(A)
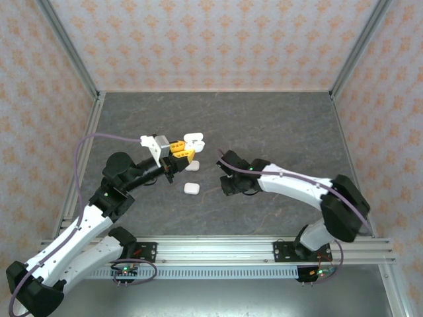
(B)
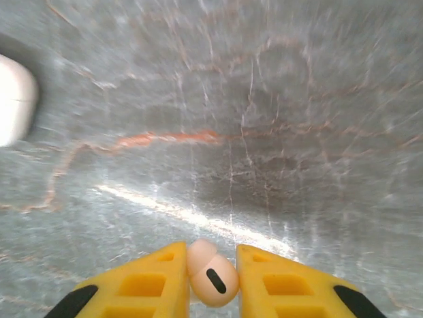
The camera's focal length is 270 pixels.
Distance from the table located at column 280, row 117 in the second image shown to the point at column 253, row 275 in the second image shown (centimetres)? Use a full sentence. The point at column 253, row 275 in the second image shown and the table located at column 280, row 117 in the second image shown are 7.4 cm apart.
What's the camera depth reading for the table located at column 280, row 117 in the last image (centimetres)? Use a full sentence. The distance between the lens and the table located at column 280, row 117 in the last image is 12.1 cm.
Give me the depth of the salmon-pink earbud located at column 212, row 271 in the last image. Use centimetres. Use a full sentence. The salmon-pink earbud located at column 212, row 271 in the last image sits 8.5 cm from the camera.
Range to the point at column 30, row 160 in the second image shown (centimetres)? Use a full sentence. The z-distance from the camera to the point at column 30, row 160 in the second image shown is 14.6 cm.
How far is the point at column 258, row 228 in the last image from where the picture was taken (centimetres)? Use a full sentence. The z-distance from the camera to the point at column 258, row 228 in the last image is 13.2 cm.
